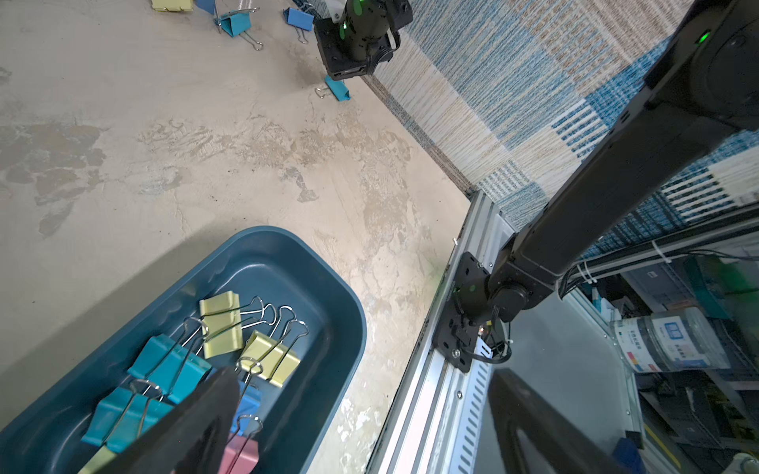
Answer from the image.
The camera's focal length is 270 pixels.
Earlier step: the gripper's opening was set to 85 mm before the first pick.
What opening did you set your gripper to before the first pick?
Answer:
85 mm
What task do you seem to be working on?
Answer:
I seem to be sorting or collecting coloured binder clips into a bin.
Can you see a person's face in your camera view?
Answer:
No, no face is visible.
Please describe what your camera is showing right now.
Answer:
A worn tabletop holds a dark blue-teal bin of colourful binder clips, with more clips lying beyond it, black robot arm parts nearby, and a woven rug and some equipment off to the side.
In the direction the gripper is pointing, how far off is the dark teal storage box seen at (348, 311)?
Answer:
15.9cm or so.
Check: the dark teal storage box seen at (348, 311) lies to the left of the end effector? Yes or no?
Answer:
yes
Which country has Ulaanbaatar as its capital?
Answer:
Mongolia
